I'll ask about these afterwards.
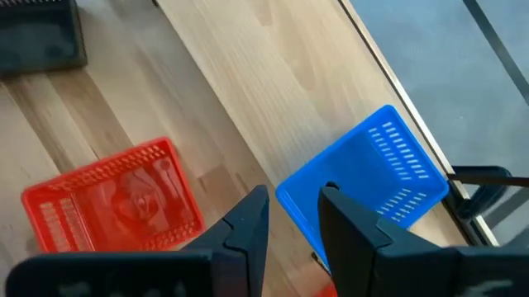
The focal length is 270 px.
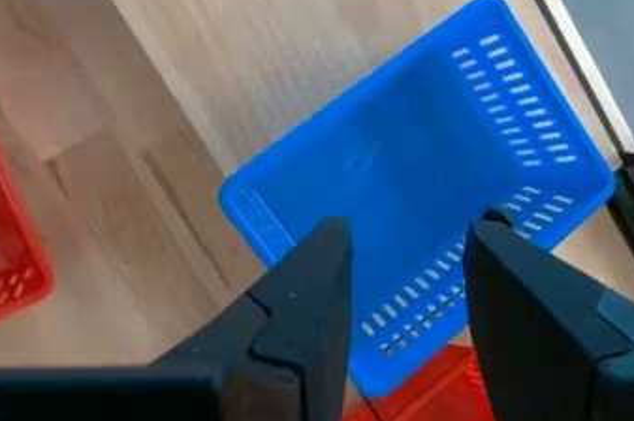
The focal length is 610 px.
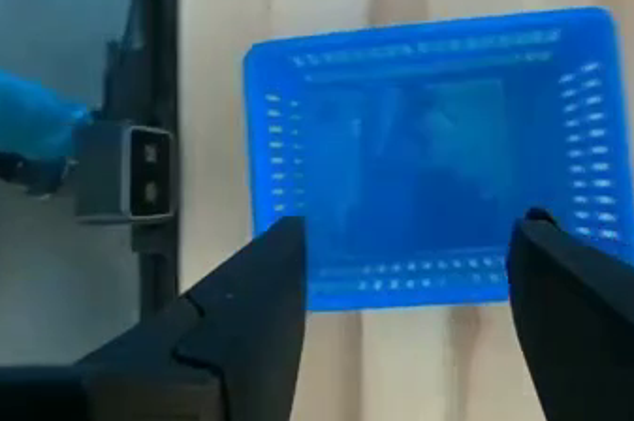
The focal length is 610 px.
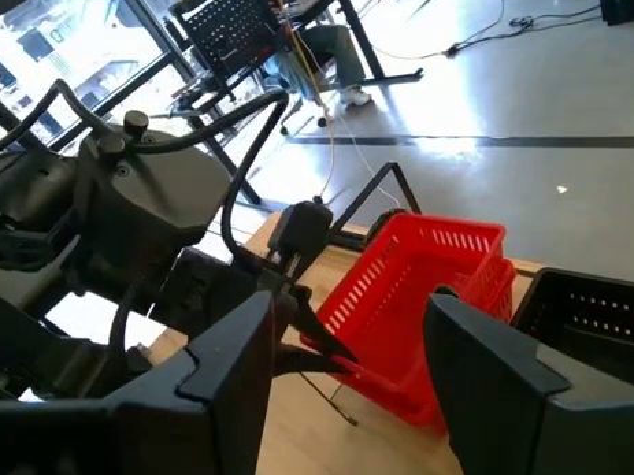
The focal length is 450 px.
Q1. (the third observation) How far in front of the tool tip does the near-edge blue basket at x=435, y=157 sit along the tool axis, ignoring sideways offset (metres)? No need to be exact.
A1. 0.18 meters

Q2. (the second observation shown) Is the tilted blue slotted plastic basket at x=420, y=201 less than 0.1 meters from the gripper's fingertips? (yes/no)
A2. no

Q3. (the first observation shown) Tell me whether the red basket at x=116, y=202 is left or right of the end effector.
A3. left

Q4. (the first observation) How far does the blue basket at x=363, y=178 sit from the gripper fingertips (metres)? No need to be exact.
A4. 0.25 meters

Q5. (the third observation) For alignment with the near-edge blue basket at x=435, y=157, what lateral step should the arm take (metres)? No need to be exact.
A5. right by 0.03 meters

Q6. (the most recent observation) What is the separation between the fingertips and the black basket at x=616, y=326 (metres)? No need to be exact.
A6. 0.30 meters

